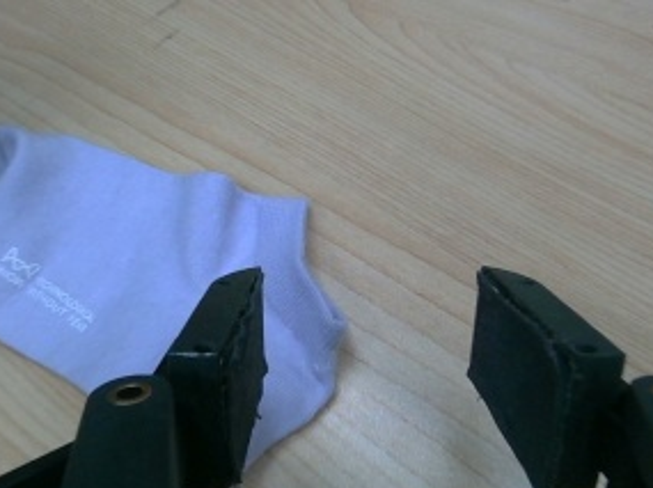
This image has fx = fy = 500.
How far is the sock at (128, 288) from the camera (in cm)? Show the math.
Physical size ≈ 8.3 cm
Edge pixels: (80, 389), (183, 174)
Apparent size = √((183 - 80)² + (389 - 174)²) = 238 px
Distance = focal length × physical size / apparent size = 500 × 8.3 / 238 = 17.4 cm
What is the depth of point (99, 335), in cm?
15.4
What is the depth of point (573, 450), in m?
0.07
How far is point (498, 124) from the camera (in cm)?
18.5
